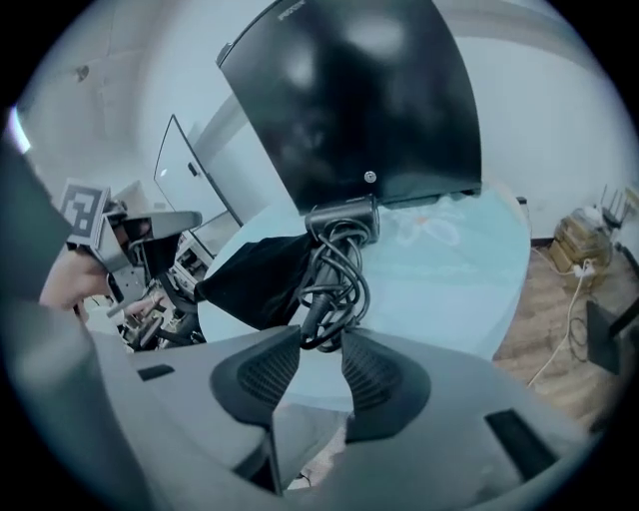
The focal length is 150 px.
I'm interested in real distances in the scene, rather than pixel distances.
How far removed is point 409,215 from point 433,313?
7.21 inches

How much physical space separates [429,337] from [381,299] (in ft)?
0.21

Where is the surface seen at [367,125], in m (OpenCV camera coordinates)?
(0.073, -0.203, 0.189)

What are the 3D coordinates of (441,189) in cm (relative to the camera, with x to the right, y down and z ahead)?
(21.2, -11.4, 21.1)

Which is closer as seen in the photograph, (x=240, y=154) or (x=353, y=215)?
(x=353, y=215)

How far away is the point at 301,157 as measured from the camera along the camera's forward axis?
27.0cm

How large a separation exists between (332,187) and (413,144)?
0.547 feet

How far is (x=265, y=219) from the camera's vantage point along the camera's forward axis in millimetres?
632

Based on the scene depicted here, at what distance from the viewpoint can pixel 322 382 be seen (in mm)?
117

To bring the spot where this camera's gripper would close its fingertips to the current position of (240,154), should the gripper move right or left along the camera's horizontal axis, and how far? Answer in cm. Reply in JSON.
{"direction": "left", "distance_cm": 62.5}

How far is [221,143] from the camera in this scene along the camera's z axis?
3.042ft

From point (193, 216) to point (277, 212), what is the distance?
487 mm

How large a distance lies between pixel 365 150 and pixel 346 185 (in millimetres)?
75

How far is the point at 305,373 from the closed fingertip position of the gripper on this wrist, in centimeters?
7.4

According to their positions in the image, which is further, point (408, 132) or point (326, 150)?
point (326, 150)

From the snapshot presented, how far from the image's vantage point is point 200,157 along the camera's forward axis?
3.524ft

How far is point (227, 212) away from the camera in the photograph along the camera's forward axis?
102.6 cm

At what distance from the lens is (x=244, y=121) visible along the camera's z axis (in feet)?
2.50

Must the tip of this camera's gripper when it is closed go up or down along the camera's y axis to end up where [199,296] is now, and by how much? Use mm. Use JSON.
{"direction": "down", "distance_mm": 61}

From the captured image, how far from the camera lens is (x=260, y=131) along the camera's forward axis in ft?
0.83

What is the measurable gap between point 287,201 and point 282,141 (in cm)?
46.2

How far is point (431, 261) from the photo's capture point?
0.16 m

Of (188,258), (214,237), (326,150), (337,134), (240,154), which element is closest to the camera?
(337,134)

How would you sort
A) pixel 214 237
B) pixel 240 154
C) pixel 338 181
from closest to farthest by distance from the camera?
pixel 338 181 → pixel 240 154 → pixel 214 237

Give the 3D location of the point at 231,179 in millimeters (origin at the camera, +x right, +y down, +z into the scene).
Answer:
(-823, -681, 1171)

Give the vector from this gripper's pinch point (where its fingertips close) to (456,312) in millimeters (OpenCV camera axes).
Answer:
(134, 3, 1)

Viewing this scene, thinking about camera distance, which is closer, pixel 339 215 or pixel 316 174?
pixel 339 215
